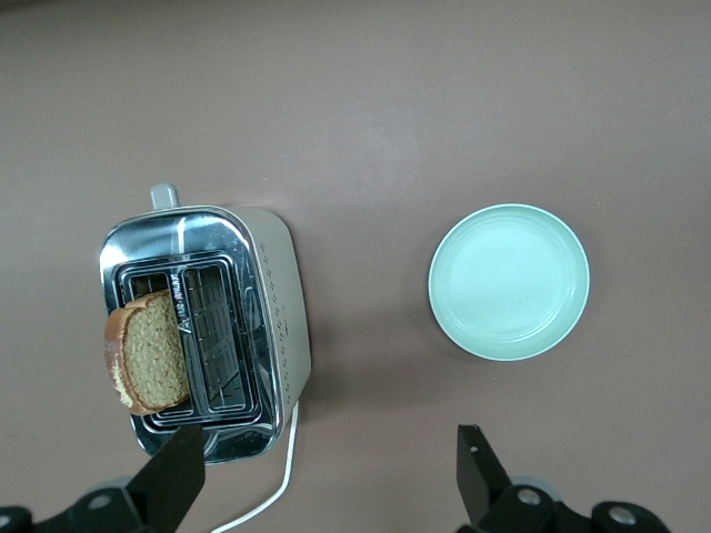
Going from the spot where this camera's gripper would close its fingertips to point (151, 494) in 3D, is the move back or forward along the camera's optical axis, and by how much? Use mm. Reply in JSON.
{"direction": "back", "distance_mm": 50}

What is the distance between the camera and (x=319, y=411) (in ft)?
1.950

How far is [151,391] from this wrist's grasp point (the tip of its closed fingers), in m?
0.284

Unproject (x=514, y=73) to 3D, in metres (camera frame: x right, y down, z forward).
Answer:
(0.191, -0.243, 0.525)

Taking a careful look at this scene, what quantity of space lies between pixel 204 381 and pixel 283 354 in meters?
0.079

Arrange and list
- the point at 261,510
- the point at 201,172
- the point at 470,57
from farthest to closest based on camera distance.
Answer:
the point at 261,510 → the point at 201,172 → the point at 470,57

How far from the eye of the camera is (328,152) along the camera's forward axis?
55.0 cm

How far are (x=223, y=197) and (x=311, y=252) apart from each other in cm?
13.7

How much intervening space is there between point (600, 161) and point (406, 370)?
0.363m

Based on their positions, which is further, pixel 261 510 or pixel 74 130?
pixel 261 510

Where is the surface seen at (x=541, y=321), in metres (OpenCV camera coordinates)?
(0.237, 0.065, 0.557)

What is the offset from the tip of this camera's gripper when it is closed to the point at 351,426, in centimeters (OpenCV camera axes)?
(0.0, 15.3, 43.1)

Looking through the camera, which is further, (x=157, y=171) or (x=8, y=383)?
(x=8, y=383)

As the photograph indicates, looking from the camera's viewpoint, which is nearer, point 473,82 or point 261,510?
point 473,82

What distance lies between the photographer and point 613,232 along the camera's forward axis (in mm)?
543

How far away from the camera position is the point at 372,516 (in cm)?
61.1

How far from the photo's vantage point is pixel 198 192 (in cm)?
56.6

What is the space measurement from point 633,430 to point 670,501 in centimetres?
11.5

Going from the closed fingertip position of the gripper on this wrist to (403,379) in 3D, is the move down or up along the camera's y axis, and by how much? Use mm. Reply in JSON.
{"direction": "down", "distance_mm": 84}

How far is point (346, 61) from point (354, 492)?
1.904 feet

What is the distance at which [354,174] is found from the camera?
1.810ft

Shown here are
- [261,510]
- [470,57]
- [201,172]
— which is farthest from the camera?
[261,510]

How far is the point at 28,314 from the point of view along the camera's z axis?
1.971 feet

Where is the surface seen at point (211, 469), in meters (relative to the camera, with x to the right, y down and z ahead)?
(-0.211, 0.284, 0.613)

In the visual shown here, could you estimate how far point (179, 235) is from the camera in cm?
38.7

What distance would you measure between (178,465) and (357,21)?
1.785 feet

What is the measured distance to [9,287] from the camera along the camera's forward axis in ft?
1.960
